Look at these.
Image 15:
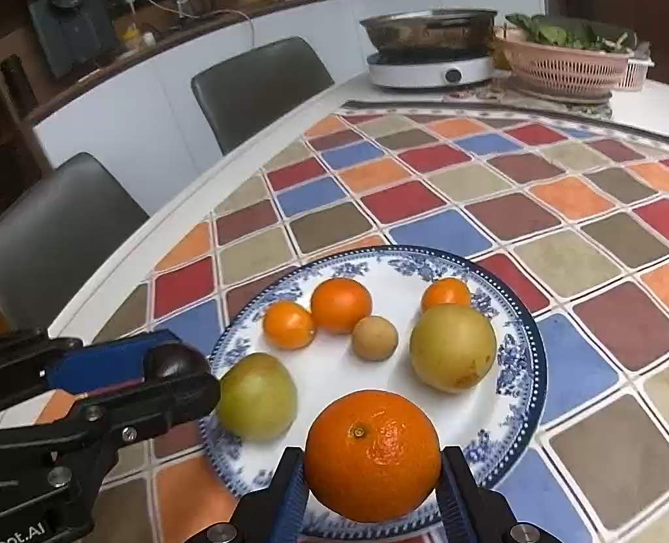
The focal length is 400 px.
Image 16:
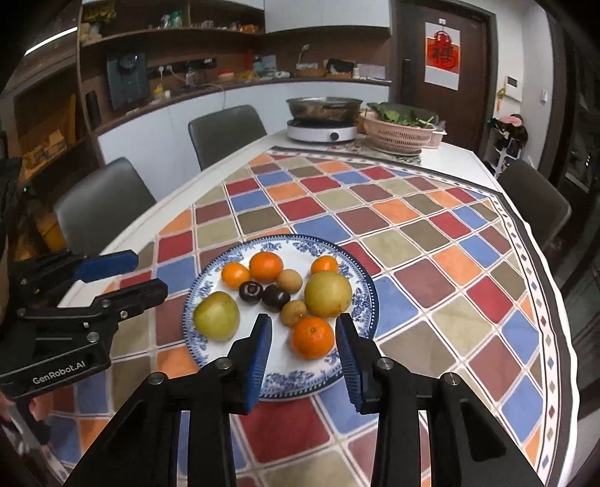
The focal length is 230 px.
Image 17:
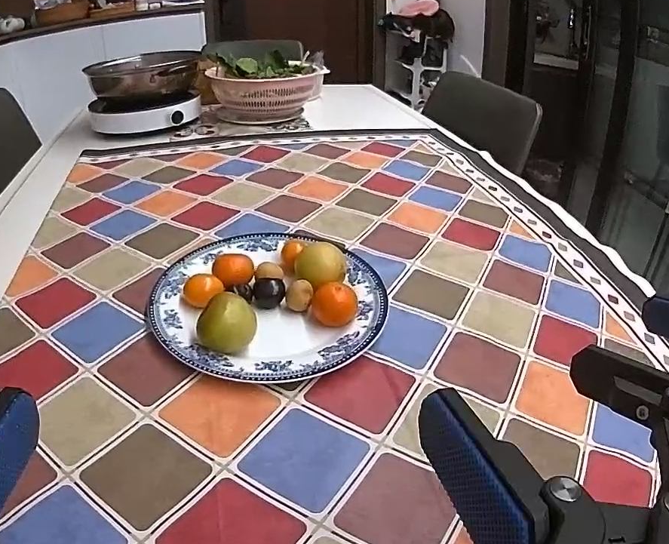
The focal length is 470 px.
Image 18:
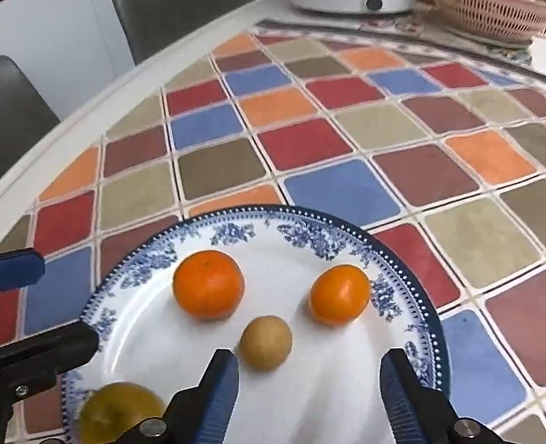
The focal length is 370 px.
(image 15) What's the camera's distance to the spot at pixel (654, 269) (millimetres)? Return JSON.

{"result_mm": 252}

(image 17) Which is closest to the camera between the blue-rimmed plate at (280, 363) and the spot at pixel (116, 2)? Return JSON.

{"result": "blue-rimmed plate at (280, 363)"}

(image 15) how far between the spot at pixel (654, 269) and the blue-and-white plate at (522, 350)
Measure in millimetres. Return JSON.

{"result_mm": 161}

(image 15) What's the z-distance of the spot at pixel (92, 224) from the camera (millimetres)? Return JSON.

{"result_mm": 752}

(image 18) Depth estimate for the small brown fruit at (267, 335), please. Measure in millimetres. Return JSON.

{"result_mm": 175}

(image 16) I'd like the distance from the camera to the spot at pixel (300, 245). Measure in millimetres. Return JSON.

{"result_mm": 311}

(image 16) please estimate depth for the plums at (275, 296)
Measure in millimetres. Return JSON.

{"result_mm": 236}

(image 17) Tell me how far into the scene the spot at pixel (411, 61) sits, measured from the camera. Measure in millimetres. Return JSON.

{"result_mm": 2183}

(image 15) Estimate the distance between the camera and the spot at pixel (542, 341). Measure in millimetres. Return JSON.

{"result_mm": 229}

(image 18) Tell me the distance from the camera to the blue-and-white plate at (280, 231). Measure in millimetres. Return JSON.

{"result_mm": 236}

